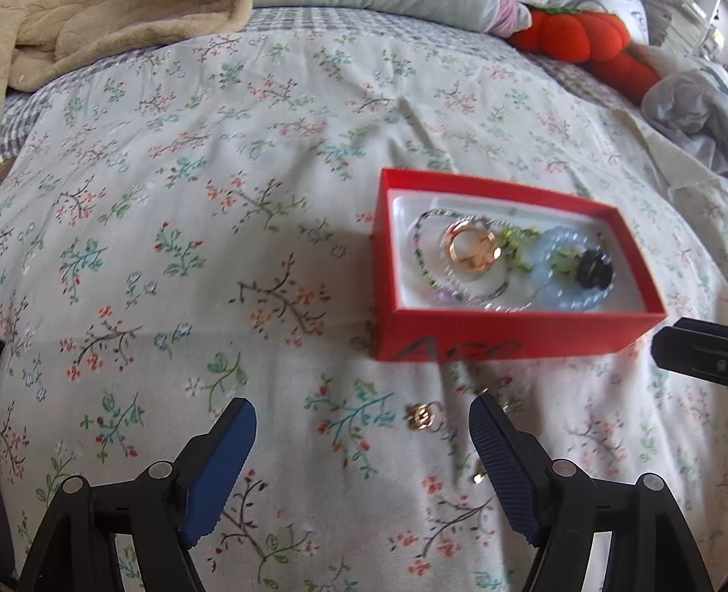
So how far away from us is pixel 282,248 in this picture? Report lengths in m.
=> Depth: 0.202 m.
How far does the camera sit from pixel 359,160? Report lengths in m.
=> That's 0.250 m.
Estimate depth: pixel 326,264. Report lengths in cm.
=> Roughly 20.3 cm.
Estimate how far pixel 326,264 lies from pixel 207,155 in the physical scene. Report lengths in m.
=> ~0.158 m
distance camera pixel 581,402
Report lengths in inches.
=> That's 6.8 in.
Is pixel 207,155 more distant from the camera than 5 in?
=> yep
